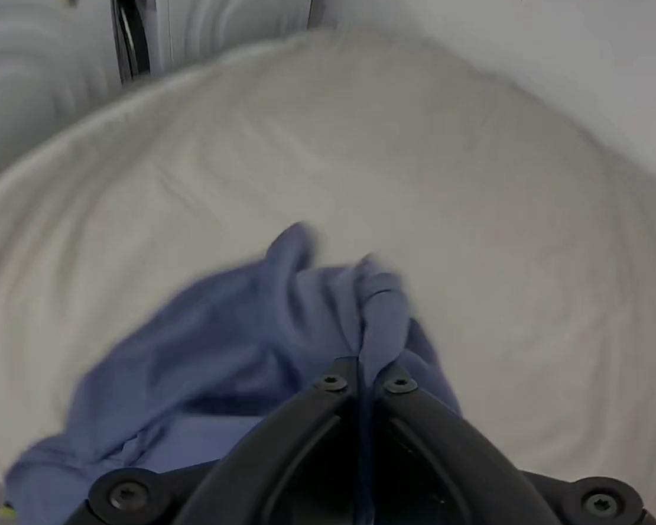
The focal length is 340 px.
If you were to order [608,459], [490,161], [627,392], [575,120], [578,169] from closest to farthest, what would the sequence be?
1. [608,459]
2. [627,392]
3. [490,161]
4. [578,169]
5. [575,120]

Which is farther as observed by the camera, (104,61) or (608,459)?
(104,61)

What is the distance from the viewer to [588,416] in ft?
0.795

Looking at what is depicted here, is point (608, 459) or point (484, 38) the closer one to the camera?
point (608, 459)

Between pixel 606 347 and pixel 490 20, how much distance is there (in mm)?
890

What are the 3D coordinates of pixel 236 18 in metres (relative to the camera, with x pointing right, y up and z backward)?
(-0.258, 0.607, -0.688)

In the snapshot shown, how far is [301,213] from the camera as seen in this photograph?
34.7cm

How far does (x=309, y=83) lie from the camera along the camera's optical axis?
20.30 inches

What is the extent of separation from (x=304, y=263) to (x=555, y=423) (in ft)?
0.917

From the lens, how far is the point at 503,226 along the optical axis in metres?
0.377

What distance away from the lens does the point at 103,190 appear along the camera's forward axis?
330 mm

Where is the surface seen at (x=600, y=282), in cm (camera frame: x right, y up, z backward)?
(35.1, -4.0, -34.2)

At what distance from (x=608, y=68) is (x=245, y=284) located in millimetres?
998

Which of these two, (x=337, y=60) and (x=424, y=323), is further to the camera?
(x=337, y=60)

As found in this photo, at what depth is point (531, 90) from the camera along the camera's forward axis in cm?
75.0

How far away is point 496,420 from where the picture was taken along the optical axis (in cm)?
24.5

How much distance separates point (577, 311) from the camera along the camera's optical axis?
31.4 cm

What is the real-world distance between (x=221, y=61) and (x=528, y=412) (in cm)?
68.8

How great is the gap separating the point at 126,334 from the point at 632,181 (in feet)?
3.118

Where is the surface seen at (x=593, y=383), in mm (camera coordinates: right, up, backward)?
(265, -138, -262)

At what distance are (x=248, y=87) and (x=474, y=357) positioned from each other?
19.44 inches

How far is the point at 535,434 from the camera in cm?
23.6

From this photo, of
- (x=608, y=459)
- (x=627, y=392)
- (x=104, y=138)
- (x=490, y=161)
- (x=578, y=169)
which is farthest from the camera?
(x=578, y=169)
